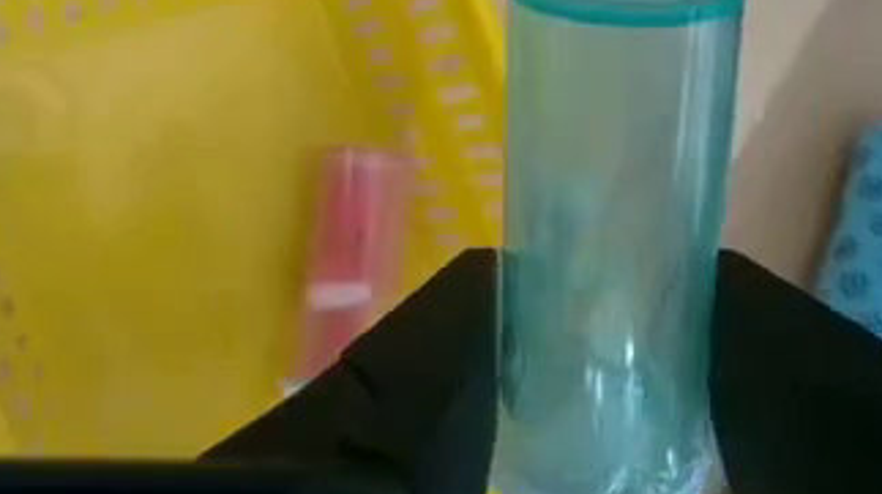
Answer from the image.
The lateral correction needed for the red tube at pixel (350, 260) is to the left.
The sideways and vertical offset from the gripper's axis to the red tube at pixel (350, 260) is 4.8 cm to the left and 4.5 cm down.
